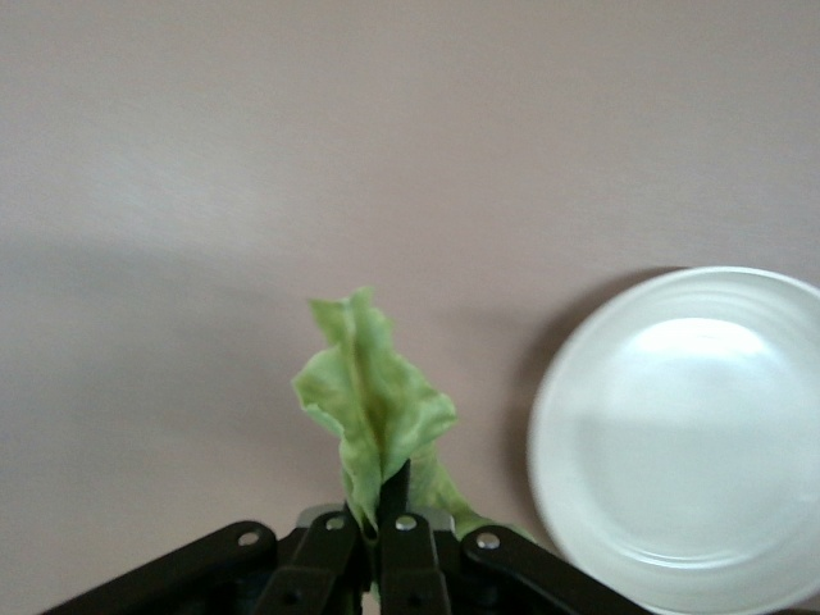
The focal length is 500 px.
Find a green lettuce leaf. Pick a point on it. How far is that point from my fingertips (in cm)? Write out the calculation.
Where the fingertips would meet: at (382, 500), depth ≈ 16.4 cm
Green lettuce leaf: at (370, 409), depth ≈ 13.6 cm
Forward = object depth - fingertip depth = 13.6 - 16.4 = -2.8 cm
Right of the fingertips ≈ -0.1 cm
Down from the fingertips ≈ -3.6 cm
Distance = √(forward² + right² + down²) = √((-2.8)² + (-0.1)² + (-3.6)²) = 4.6 cm
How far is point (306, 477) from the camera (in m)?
0.297
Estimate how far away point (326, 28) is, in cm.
27.2
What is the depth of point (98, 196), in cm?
28.5
